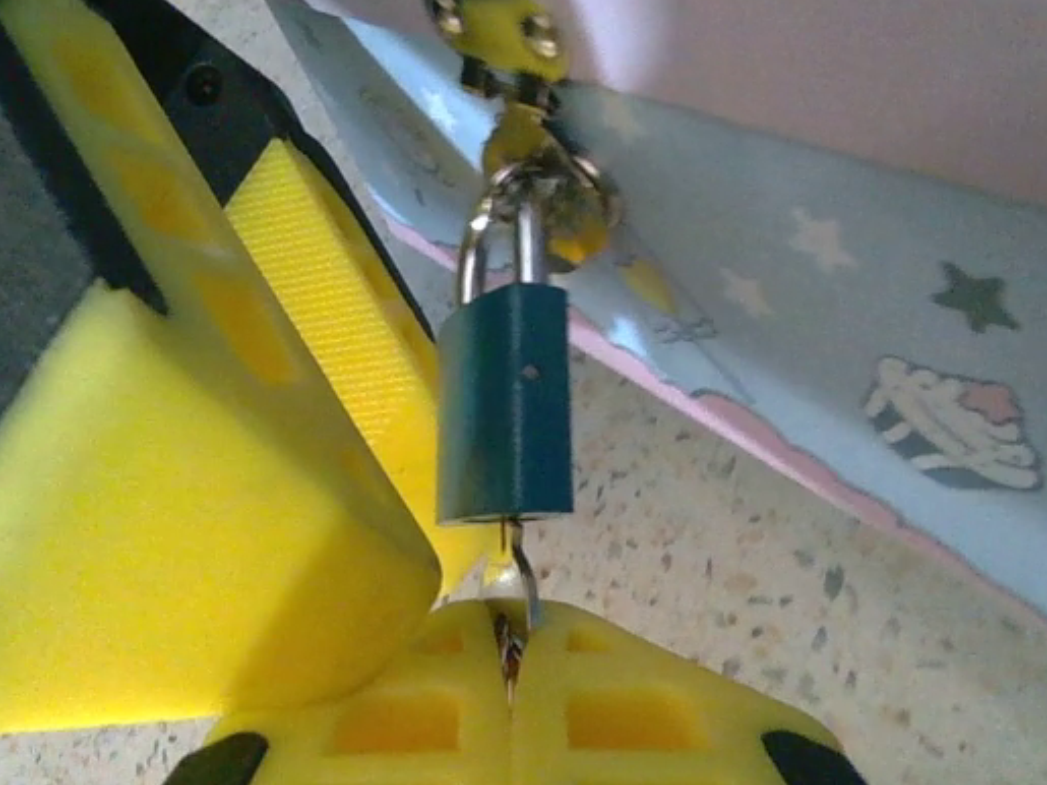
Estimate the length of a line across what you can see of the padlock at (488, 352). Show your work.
Real span: about 1.5 cm
Endpoints: (439, 354), (565, 350)
Apparent span = sqrt((565 - 439)^2 + (354 - 350)^2) = 126 px
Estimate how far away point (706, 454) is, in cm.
14.8
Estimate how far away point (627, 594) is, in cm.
14.2
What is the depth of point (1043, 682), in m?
0.110
